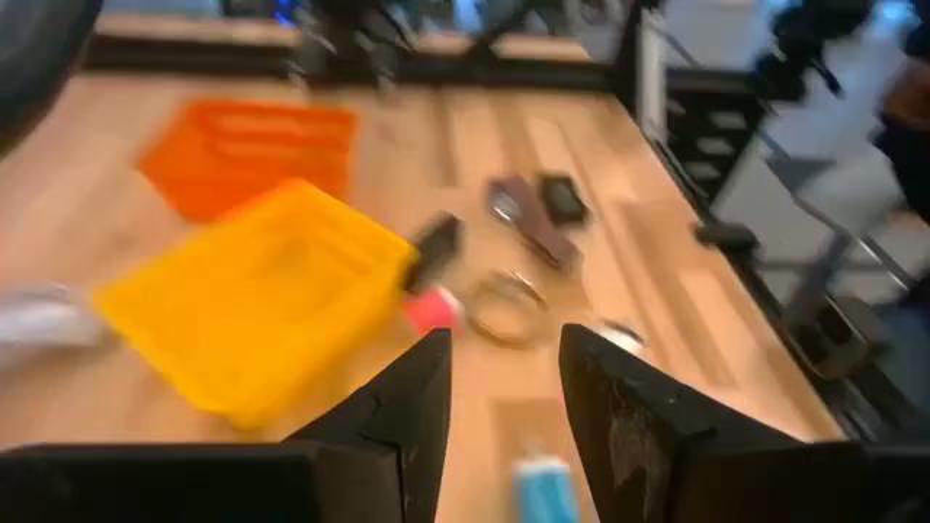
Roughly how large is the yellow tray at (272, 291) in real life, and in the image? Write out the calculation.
Real span ≈ 15.3 cm
Opposite edges: (163, 374), (354, 211)
Apparent span = sqrt((354 - 163)^2 + (374 - 211)^2) = 251 px
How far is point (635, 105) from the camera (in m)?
0.606
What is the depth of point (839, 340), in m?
0.313
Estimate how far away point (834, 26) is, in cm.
58.7
